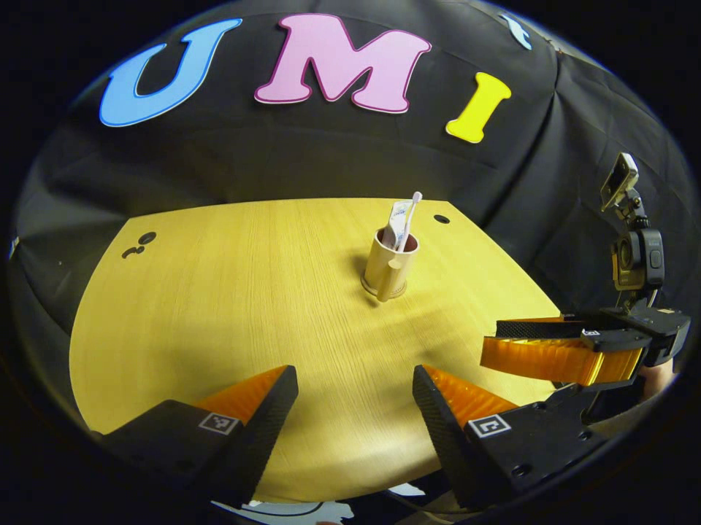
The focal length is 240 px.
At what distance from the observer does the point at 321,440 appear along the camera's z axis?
209 millimetres

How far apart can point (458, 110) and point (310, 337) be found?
0.712m

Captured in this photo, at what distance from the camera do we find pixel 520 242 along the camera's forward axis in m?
0.776

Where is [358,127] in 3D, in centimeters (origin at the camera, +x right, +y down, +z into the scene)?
(1.5, -36.8, 47.2)

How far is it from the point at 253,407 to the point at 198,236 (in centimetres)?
51.0

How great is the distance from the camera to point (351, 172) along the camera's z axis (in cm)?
59.2

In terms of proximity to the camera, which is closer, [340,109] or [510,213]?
[340,109]

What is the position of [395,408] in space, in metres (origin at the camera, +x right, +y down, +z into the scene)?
(0.059, 0.226, 0.256)

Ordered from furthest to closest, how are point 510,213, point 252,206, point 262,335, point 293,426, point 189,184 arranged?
1. point 510,213
2. point 252,206
3. point 189,184
4. point 262,335
5. point 293,426

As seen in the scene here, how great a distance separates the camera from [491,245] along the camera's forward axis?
63.3 cm

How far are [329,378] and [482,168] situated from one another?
830 mm

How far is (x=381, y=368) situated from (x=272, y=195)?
548mm

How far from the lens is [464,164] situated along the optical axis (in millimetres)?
639

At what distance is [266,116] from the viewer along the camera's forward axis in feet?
1.265

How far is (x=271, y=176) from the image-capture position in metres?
0.542

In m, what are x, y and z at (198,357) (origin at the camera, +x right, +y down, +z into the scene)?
(-0.224, 0.156, 0.264)

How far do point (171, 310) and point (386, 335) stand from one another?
0.373 metres

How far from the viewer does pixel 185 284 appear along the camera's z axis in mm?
358

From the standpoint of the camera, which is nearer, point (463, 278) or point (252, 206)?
point (463, 278)

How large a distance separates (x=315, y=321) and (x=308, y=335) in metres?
0.029

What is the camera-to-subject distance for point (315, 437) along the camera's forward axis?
0.211 meters

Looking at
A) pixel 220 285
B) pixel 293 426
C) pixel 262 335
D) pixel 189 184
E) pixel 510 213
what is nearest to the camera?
pixel 293 426

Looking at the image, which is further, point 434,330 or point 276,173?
point 276,173
